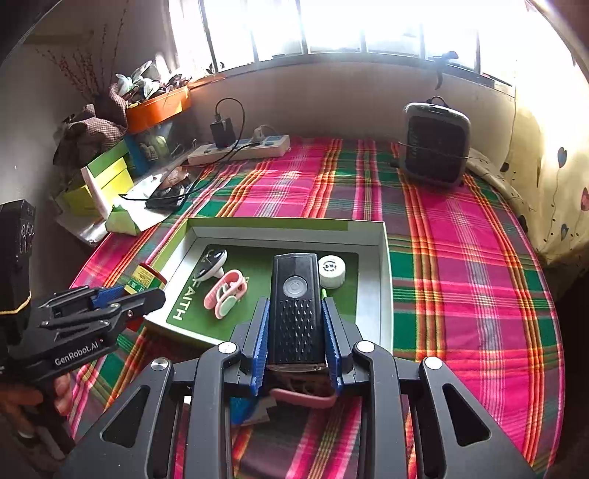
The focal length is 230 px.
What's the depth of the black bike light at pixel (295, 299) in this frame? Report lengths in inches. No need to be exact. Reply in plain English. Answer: In camera coordinates, the black bike light at pixel (295, 299) has a depth of 4 in.
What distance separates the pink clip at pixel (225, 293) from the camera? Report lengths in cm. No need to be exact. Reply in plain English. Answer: In camera coordinates, the pink clip at pixel (225, 293) has a depth of 20 cm.
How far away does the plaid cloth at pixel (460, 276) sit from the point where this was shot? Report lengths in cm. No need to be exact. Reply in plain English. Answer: From the lens, the plaid cloth at pixel (460, 276) is about 19 cm away.
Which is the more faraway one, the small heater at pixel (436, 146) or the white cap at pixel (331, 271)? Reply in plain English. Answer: Of the two, the small heater at pixel (436, 146) and the white cap at pixel (331, 271), the farther is the small heater.
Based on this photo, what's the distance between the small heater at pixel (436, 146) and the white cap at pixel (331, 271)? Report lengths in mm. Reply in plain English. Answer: The real-world distance between the small heater at pixel (436, 146) and the white cap at pixel (331, 271) is approximately 259 mm.
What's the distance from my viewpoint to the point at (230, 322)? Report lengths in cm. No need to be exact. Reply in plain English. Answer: The camera is separated from the point at (230, 322) by 20 cm.
